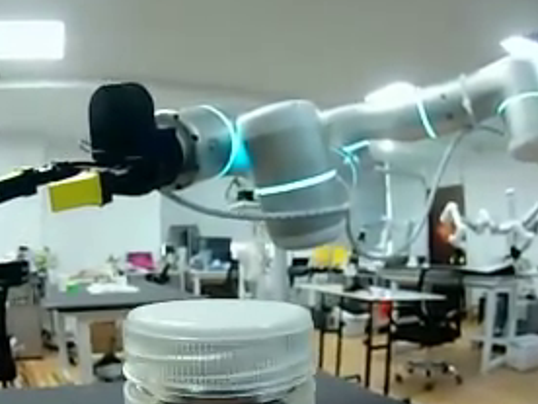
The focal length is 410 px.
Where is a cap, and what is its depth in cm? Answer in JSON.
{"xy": [219, 367], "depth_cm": 8.3}
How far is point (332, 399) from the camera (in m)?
0.587
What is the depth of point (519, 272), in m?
3.194
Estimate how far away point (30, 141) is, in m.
3.503
